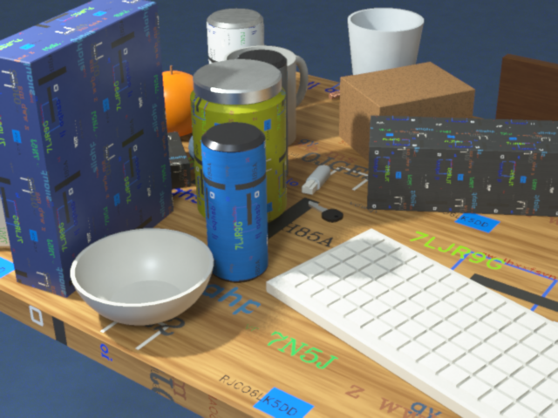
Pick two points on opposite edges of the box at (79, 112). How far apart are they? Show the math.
Real size ≈ 20.2 cm
Edge pixels: (71, 10), (90, 244)
Size in pixels = √((90 - 71)² + (244 - 10)²) = 235 px
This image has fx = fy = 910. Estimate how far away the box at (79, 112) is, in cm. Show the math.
Distance = focal length · real size / size in pixels = 910 · 20.2 / 235 = 78.2 cm
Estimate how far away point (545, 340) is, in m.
0.695
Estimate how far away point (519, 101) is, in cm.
247.5
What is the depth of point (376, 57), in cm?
105.6
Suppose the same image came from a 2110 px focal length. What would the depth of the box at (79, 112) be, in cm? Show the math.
Distance = focal length · real size / size in pixels = 2110 · 20.2 / 235 = 181.4 cm
